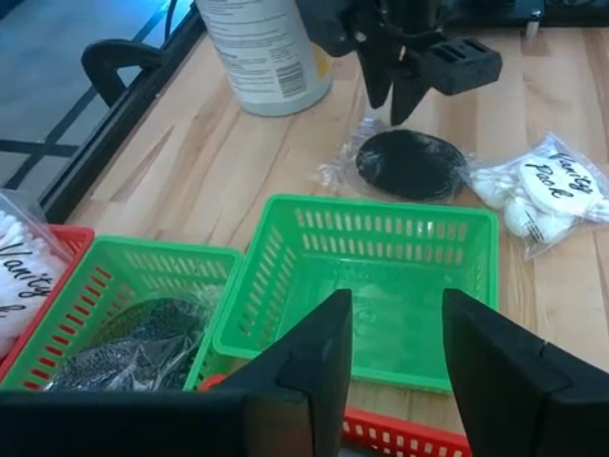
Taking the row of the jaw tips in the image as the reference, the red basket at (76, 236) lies above it.
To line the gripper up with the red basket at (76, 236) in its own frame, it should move 21.0 cm to the left and 4.3 cm down.
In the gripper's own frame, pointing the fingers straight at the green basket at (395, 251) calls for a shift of 1.1 cm to the right and 6.0 cm down.
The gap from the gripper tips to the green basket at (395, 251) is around 18.9 cm.
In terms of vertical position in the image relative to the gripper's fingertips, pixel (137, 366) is further down.
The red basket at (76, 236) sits 28.1 cm from the camera.
